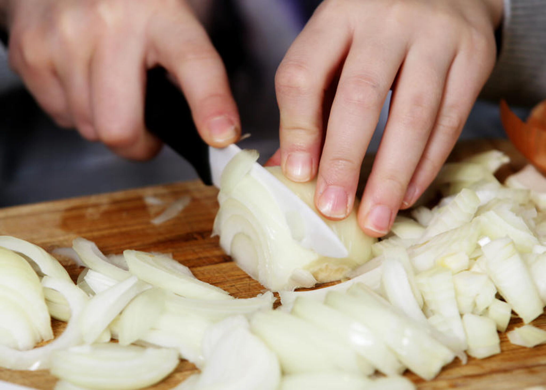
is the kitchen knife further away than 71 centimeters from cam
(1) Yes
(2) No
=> (2)
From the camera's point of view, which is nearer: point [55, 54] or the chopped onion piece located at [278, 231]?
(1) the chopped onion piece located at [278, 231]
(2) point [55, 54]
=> (1)
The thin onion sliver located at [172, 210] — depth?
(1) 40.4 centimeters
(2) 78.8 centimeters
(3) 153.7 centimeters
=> (1)
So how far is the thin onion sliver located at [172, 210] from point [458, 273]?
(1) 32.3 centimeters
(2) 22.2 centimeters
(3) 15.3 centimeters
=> (3)
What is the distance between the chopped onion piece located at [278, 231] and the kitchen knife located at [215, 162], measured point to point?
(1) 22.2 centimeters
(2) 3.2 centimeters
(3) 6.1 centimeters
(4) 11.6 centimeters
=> (3)
